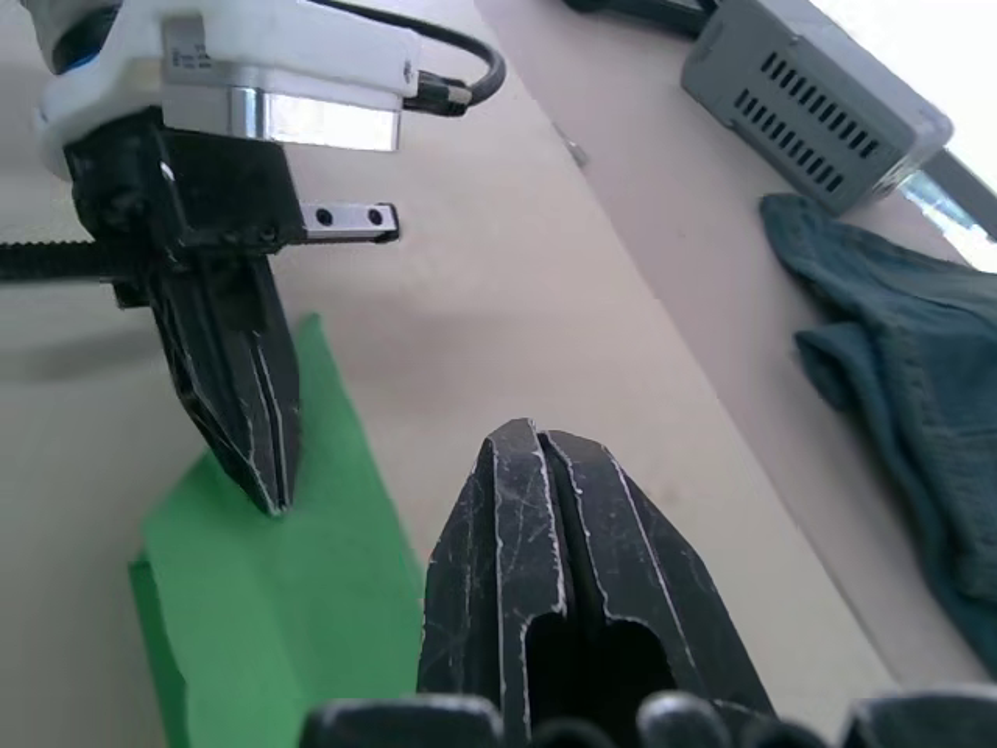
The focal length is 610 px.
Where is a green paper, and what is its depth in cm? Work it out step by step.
Location: (292, 614)
Endpoints: (154, 590), (389, 497)
Span in pixels = √((389 − 154)² + (590 − 497)²) = 253 px
Real span ≈ 6.6 cm
Depth = focal length × real span / span in pixels = 610 × 6.6 / 253 = 15.9 cm
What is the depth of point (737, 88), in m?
0.491
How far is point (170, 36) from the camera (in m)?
0.121
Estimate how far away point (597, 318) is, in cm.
29.2
